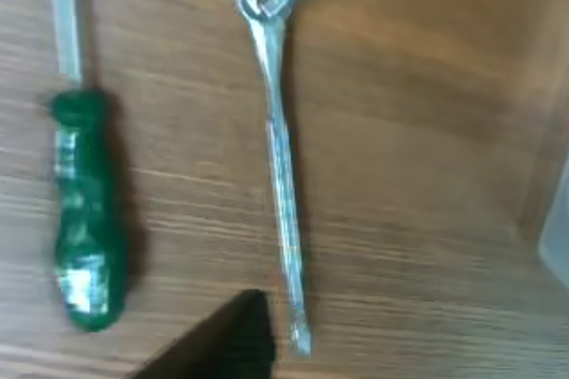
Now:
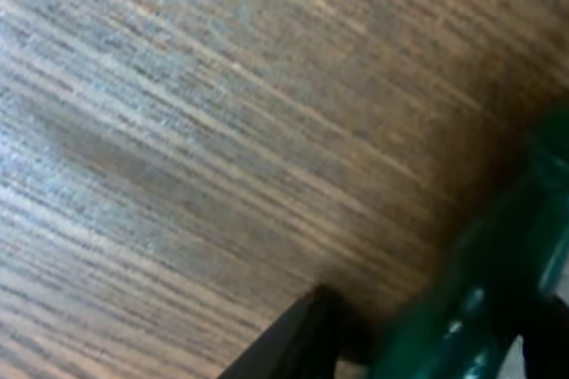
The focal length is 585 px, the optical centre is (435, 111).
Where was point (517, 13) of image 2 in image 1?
[21, 55]
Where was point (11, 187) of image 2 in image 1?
out of view
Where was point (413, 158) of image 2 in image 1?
[5, 143]
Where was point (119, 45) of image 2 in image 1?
out of view
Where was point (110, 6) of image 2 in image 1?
out of view
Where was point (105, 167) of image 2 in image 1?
out of view
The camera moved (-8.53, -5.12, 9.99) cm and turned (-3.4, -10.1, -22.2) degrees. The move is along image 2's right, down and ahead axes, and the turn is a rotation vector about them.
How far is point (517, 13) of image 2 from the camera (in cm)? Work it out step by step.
Match in image 1: (21, 55)
Lens distortion: small
Without the rotation = (21, 55) rotated by (3.4, 10.1, 22.2) degrees = (205, -94)
Parallax in x = 205 − 517 = -312 px
Pixels from centre = 205 − 435 = -230 px
Depth = (focal length × move right − pixels from centre × move ahead) ÷ parallax = (585 × (-8.53) − (-230) × 9.99) ÷ (-312) = (-4990.05 − (-2297.7)) ÷ (-312) = -2692.35 ÷ (-312) = 8.6 cm
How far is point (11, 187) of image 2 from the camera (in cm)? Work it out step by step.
Match in image 1: out of view, so can't triangulate
Depth by eye ≈ 8.9 cm
